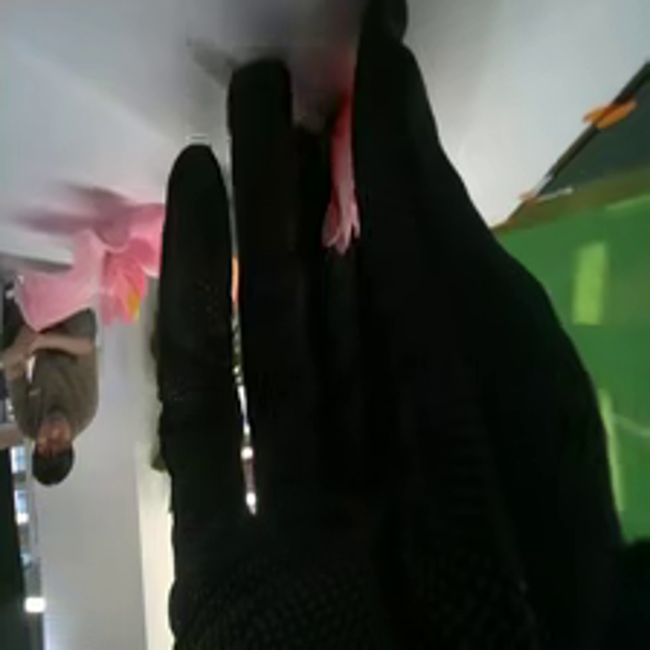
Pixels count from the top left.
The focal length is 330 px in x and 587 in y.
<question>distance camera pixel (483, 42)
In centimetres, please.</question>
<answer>10.9 cm or so.</answer>
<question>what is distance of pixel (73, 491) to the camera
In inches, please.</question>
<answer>Looks like 100.4 in.</answer>
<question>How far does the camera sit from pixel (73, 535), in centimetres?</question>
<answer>256.9 cm, roughly.</answer>
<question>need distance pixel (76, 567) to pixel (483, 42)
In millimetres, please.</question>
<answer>Straight line: 3412 mm.</answer>
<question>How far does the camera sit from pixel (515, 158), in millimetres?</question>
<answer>The depth is 200 mm.</answer>
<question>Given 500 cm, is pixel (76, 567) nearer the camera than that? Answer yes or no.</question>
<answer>Yes</answer>
